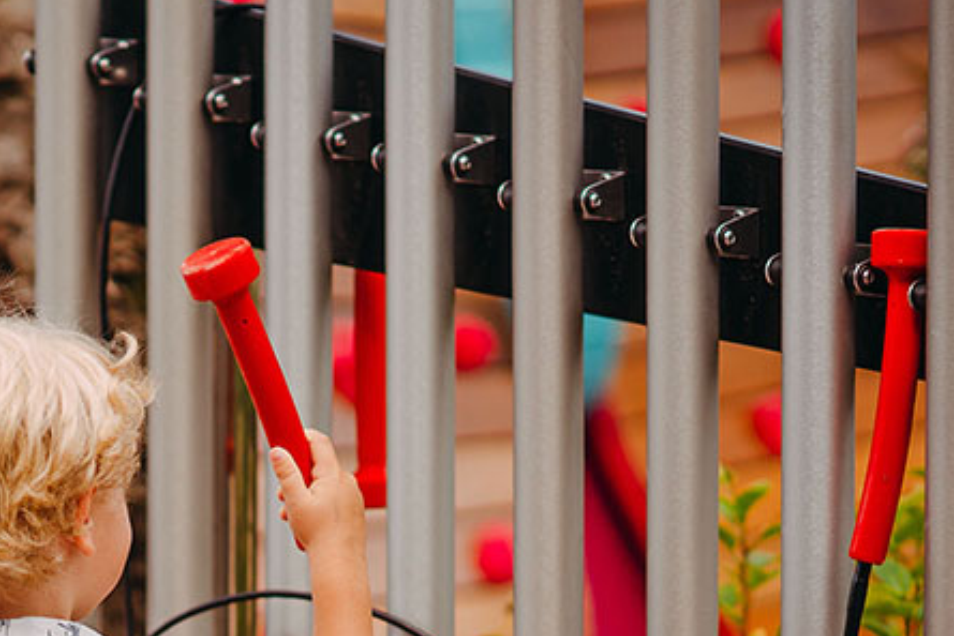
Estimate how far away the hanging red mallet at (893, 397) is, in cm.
379.3
